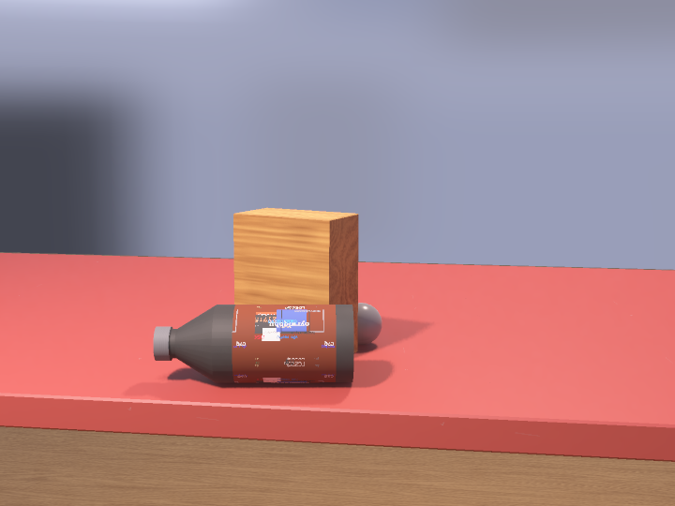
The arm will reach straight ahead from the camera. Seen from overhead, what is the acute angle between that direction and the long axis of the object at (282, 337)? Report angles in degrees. 88 deg
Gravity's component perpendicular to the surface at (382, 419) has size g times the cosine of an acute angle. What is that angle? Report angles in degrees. 89 deg
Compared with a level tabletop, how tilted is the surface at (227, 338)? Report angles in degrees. 68 deg
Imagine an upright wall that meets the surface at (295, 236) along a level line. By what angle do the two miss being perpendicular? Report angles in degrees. 90 deg
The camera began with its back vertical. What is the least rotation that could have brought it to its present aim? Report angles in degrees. 9 deg
